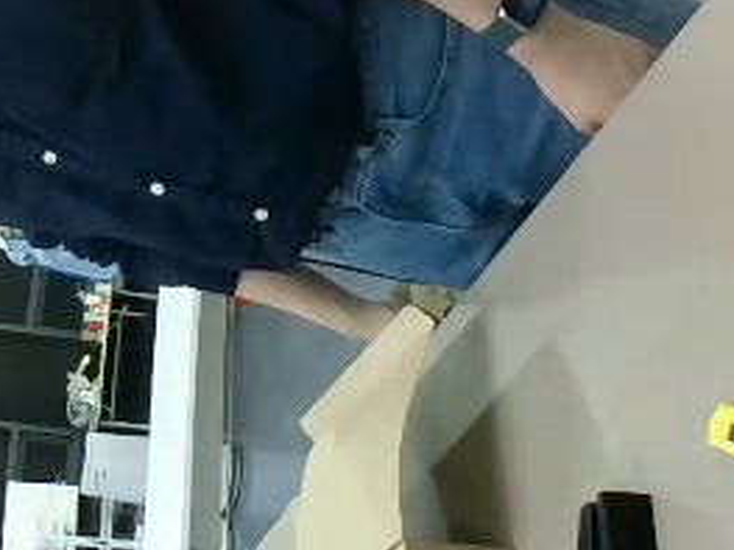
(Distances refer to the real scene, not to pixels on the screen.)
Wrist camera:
Between pixel (679, 369) and pixel (132, 489), what's the distance? A rough figure will do.
4711 mm

From where the camera stands, is pixel (673, 342) or pixel (132, 489) closer?
Pixel (673, 342)

For this image, determine the depth of pixel (503, 302). A rough figure will do.
762 mm

Pixel (526, 244) and pixel (701, 252): which is further from the camera?
Pixel (526, 244)

Pixel (679, 369) closer than pixel (495, 417)?
Yes

